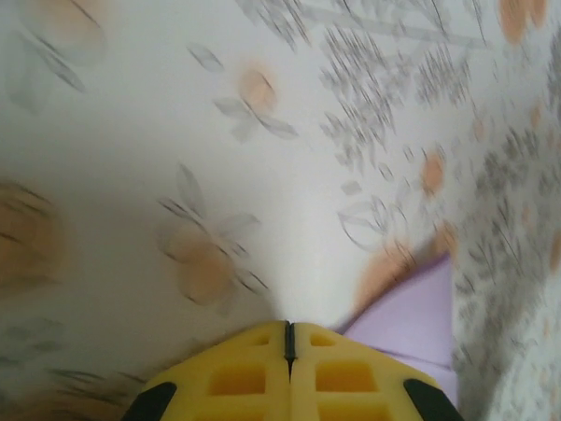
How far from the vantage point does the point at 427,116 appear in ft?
0.449

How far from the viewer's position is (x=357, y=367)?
0.232 ft

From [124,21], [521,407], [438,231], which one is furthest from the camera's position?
[521,407]

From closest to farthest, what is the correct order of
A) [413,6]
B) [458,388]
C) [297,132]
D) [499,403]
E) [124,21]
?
1. [124,21]
2. [297,132]
3. [413,6]
4. [458,388]
5. [499,403]

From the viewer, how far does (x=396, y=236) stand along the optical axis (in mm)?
131

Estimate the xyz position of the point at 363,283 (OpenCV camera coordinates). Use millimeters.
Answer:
(27, 24, 120)

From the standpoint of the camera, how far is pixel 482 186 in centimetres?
18.0

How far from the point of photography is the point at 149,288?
72 mm

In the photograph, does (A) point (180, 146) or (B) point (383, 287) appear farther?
(B) point (383, 287)

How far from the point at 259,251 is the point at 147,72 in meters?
0.046

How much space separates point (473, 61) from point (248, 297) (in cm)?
14.7

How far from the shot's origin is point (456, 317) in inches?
6.93

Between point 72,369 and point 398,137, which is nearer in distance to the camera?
point 72,369

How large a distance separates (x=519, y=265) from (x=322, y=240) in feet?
0.653

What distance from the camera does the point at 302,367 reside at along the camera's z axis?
2.70 inches

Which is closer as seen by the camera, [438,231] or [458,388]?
[438,231]

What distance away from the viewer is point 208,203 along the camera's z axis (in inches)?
3.09

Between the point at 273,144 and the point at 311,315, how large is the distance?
0.050 metres

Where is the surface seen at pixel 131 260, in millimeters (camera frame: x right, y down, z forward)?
(-28, 10, 69)

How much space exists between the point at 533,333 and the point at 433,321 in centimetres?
19.0

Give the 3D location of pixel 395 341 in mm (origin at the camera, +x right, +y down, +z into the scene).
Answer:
(43, 49, 137)

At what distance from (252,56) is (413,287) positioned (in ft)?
0.343

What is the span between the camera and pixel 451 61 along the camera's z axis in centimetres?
14.6
